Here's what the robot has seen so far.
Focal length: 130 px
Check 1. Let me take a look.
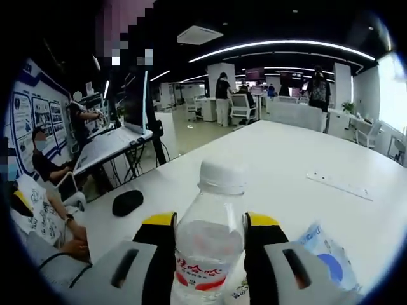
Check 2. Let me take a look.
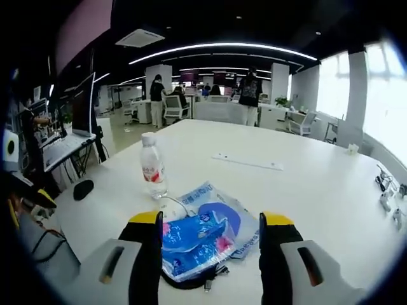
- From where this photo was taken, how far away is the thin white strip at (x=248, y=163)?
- 52 centimeters
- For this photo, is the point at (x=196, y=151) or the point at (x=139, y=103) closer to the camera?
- the point at (x=196, y=151)
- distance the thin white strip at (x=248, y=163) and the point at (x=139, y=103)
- 435 centimeters
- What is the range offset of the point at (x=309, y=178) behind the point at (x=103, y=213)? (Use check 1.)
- 6 centimeters
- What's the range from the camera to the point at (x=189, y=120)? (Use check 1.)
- 480 centimeters
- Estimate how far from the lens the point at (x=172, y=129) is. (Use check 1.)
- 192 centimeters
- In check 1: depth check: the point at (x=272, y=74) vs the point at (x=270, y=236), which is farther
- the point at (x=272, y=74)
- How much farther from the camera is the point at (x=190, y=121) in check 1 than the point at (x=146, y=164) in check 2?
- 431 centimeters
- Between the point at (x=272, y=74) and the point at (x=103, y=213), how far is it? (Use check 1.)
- 582 centimeters
